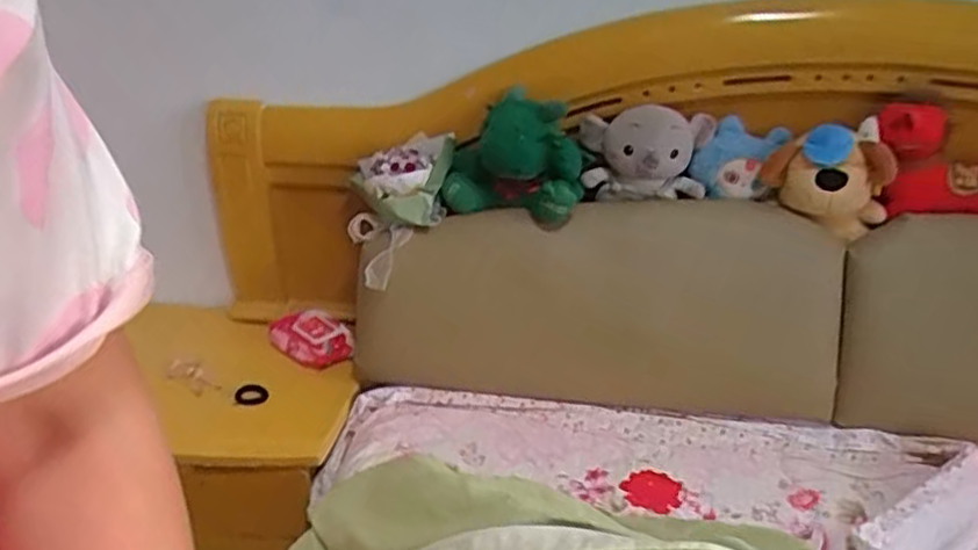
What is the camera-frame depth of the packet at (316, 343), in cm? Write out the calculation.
Edge pixels: (278, 318), (349, 358)
True size across the view ≈ 15.0 cm
Size in pixels = √((349 − 278)² + (358 − 318)²) = 81 px
Focal length ≈ 800 px
Depth = focal length × true size ÷ size in pixels = 800 × 15.0 ÷ 81 = 148.1 cm
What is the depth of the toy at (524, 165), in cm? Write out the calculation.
Edge pixels: (516, 87), (471, 213)
True size across the view ≈ 20.9 cm
Size in pixels = √((516 − 471)² + (213 − 87)²) = 134 px
Depth = focal length × true size ÷ size in pixels = 800 × 20.9 ÷ 134 = 124.8 cm
